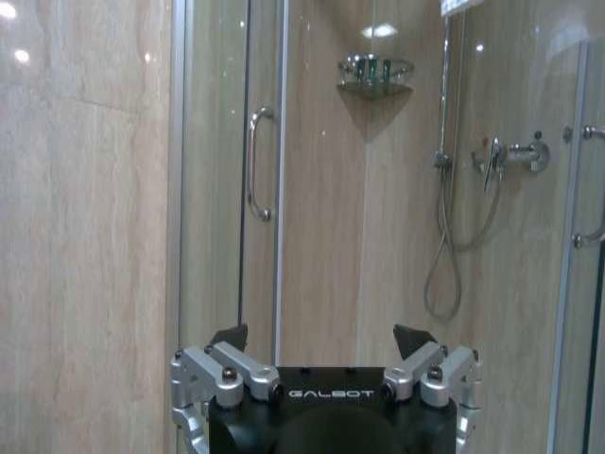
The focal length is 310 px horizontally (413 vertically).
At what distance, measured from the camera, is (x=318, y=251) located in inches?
49.22

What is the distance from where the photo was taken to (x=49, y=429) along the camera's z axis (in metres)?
0.743

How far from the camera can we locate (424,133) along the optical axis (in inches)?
46.52

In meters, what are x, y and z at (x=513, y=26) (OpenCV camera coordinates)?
(0.653, -0.481, 0.961)

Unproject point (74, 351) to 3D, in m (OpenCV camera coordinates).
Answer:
(-0.576, 0.224, 0.761)

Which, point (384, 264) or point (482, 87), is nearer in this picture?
point (482, 87)

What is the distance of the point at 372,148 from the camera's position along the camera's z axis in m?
1.367

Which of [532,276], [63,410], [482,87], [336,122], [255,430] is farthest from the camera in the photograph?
[336,122]

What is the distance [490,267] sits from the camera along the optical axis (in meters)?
1.008

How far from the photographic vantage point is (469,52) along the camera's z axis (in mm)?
1051

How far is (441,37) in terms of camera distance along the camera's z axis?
1123 millimetres

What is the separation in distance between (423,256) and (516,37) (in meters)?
0.609

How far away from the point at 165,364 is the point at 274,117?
0.639 meters

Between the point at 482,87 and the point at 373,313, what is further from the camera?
the point at 373,313

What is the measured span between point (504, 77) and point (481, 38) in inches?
5.27

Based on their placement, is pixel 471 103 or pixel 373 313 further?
pixel 373 313

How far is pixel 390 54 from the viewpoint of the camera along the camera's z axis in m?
1.292

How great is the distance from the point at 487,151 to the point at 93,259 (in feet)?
3.901

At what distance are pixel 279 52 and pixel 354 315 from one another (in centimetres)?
103.1

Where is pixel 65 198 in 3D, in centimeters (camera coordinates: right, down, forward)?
(-57.4, -6.0, 73.1)

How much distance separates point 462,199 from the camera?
107.6cm

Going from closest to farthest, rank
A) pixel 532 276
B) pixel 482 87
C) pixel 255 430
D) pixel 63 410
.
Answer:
pixel 255 430 < pixel 63 410 < pixel 532 276 < pixel 482 87

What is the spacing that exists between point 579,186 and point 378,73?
2.750 ft
